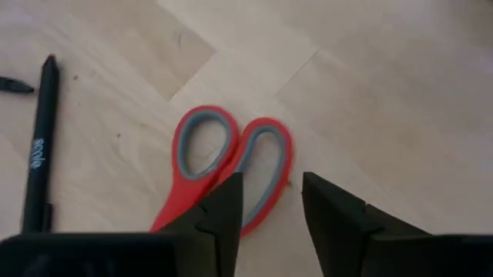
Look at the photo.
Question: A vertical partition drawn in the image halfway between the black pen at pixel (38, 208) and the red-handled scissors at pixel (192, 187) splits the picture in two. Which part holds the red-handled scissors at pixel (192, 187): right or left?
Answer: Right

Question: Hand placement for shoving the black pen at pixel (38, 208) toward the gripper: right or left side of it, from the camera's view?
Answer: Left

